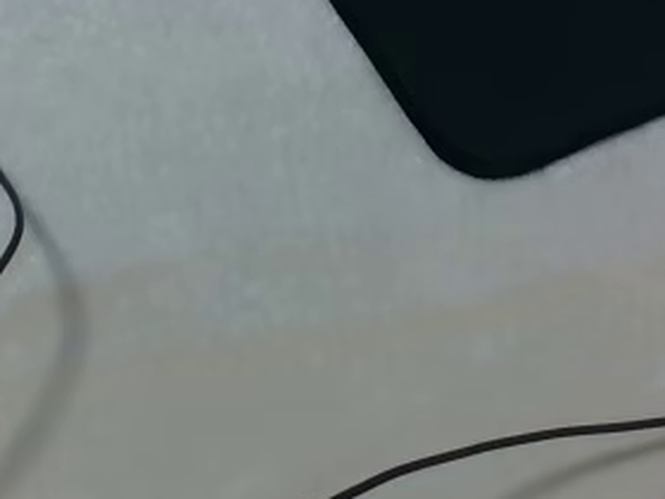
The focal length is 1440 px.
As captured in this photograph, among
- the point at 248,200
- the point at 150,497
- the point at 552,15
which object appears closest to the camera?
the point at 150,497

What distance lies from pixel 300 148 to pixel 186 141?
0.034 meters

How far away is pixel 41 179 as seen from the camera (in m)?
0.415

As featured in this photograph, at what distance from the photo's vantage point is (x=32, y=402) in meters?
0.374

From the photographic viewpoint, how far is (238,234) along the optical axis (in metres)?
0.408

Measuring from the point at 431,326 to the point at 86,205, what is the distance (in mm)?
104

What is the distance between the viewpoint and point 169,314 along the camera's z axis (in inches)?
15.42

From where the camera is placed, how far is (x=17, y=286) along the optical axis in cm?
39.4

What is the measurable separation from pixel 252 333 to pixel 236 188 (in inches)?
1.93

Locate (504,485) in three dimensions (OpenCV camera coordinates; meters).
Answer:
(0.044, 0.060, 0.368)

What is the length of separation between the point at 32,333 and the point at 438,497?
0.117 metres

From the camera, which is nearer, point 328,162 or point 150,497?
point 150,497

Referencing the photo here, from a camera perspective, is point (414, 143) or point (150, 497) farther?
point (414, 143)

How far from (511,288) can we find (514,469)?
0.182ft

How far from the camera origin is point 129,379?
38.0 cm

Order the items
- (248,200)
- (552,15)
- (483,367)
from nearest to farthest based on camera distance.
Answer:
(483,367)
(248,200)
(552,15)

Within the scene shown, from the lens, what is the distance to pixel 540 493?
1.207 feet

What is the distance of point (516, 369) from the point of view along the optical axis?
0.388 meters

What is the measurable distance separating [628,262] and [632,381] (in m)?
0.038

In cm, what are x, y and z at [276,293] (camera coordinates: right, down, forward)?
(-1.5, 1.2, 39.7)

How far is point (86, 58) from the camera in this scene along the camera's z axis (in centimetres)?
44.1

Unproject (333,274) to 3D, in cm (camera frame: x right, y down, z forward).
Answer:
(0.0, 0.7, 40.2)

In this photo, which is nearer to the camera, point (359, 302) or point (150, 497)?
point (150, 497)
